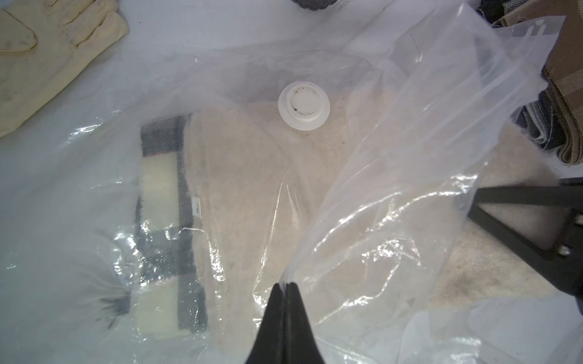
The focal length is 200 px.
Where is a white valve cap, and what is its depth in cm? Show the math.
Pixel: (304, 102)
Edge pixels: (278, 106), (329, 106)
Size in pixels = 329 - 278 = 51 px
Real size ≈ 6.5 cm
Depth = focal length · real size / size in pixels = 200 · 6.5 / 51 = 25.5 cm
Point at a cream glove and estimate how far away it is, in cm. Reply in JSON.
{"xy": [53, 34], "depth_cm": 27.5}
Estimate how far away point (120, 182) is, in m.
0.26
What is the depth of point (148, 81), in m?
0.29
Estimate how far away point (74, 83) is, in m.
0.28
